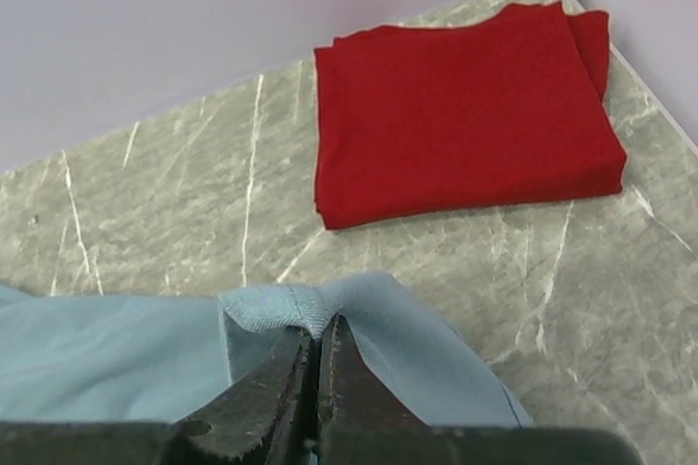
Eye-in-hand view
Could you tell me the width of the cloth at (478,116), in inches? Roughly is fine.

Around 9 inches across.

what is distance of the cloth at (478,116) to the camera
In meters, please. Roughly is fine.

Looks like 0.48 meters.

